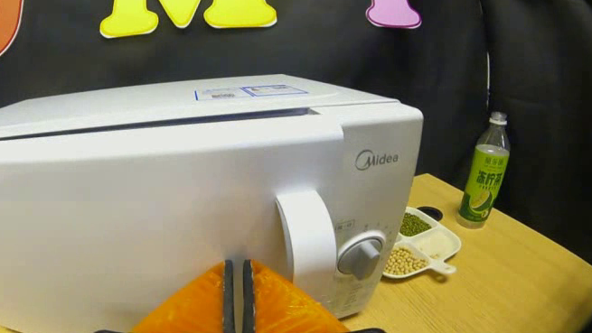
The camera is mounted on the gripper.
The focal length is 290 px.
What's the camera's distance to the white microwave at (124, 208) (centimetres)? 11.2 centimetres
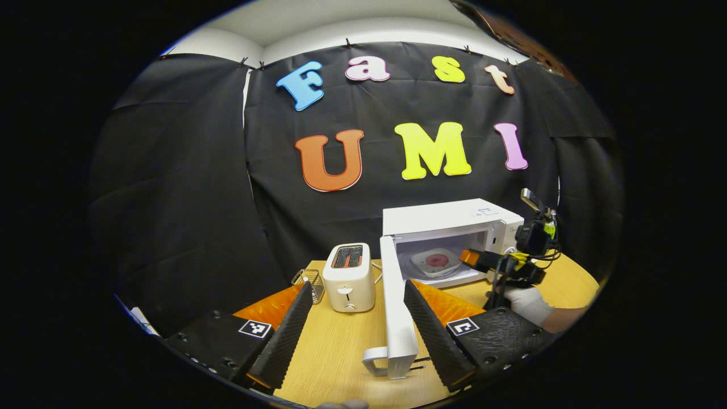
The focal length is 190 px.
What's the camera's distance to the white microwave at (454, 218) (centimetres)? 45.2 centimetres
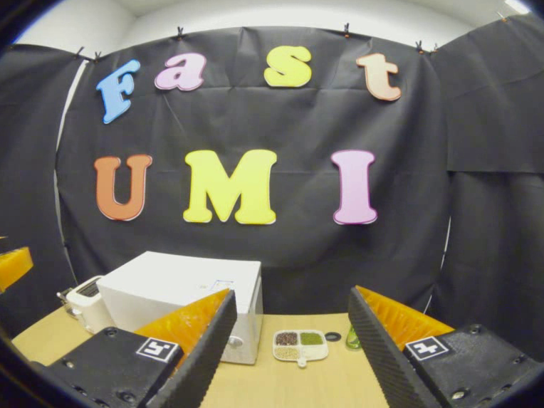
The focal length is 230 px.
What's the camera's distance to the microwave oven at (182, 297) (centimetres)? 46.1 centimetres
